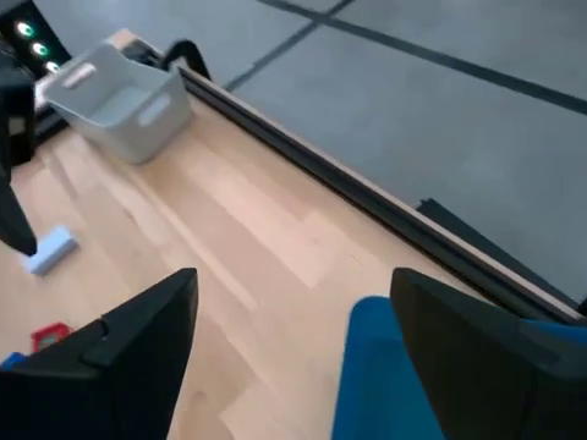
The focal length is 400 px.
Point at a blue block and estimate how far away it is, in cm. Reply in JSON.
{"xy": [58, 243], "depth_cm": 49.0}
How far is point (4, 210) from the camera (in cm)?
19.7
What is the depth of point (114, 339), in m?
0.065
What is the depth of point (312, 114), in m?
1.747
